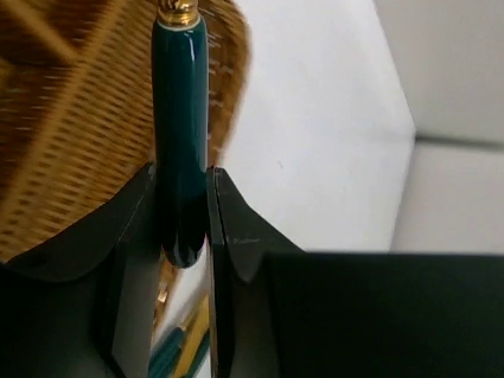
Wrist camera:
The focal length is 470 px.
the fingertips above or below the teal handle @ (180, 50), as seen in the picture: below
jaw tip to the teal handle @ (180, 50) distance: 6.1 cm
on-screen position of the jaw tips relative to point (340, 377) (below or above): above
